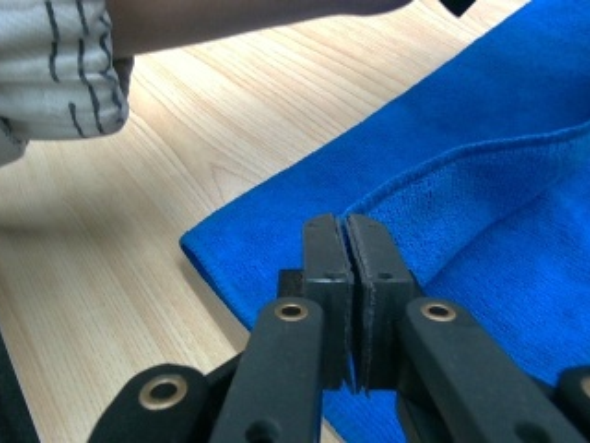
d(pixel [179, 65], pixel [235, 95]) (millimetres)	66
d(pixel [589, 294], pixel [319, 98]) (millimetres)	184
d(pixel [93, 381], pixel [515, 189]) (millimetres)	202
